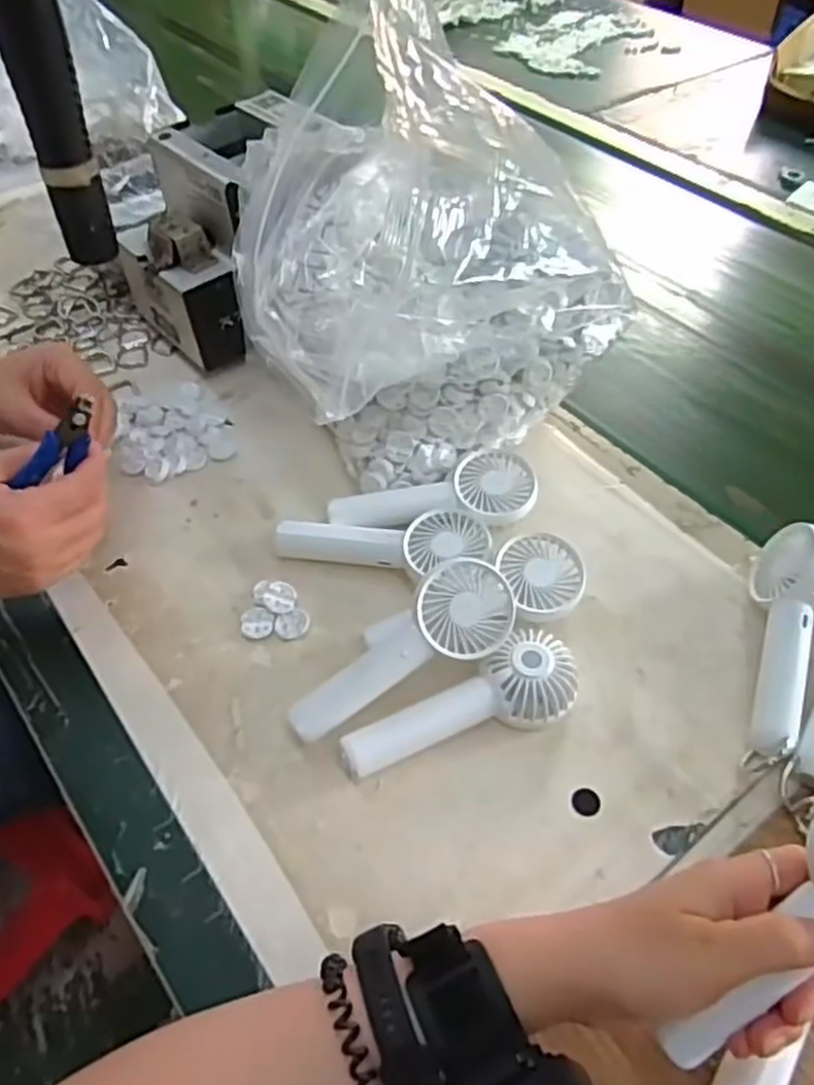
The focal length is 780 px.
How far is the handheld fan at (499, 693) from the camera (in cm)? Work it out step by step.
Edge pixels: (340, 739), (576, 672)
True span ~ 14.0 cm
Span in the image = sqrt((576 - 340)**2 + (739 - 672)**2) = 245 px
Distance = focal length * true span / span in the image = 780 * 14.0 / 245 = 44.6 cm
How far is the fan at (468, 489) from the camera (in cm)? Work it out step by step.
Edge pixels: (330, 502), (537, 497)
True span ~ 14.4 cm
Span in the image = sqrt((537 - 330)**2 + (502 - 497)**2) = 207 px
Distance = focal length * true span / span in the image = 780 * 14.4 / 207 = 54.3 cm
